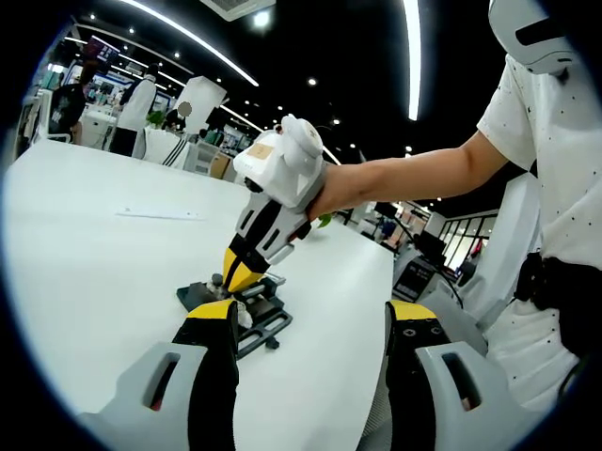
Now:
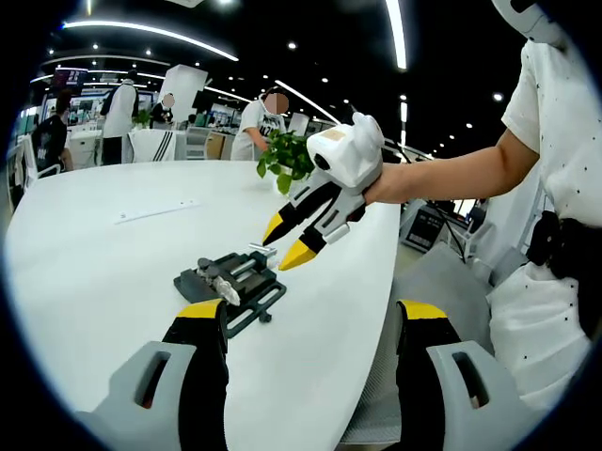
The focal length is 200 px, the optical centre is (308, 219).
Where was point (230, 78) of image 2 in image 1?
[247, 102]
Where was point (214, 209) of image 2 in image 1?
[220, 228]
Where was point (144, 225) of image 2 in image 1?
[148, 226]
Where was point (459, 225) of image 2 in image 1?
[448, 278]
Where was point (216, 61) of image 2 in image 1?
[237, 81]
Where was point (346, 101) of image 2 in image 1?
[353, 145]
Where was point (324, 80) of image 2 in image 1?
[336, 121]
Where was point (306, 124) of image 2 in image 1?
hidden
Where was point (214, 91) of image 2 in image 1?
[229, 112]
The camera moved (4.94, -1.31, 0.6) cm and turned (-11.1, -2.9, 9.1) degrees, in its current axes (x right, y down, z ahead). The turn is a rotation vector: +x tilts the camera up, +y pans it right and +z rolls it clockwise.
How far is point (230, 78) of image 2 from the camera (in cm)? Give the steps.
Same point in image 1: (247, 102)
Lens distortion: too large to triangulate
Estimated depth ~ 448.1 cm
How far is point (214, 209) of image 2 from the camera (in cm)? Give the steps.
Same point in image 1: (220, 228)
Lens distortion: too large to triangulate
Estimated depth ~ 54.6 cm
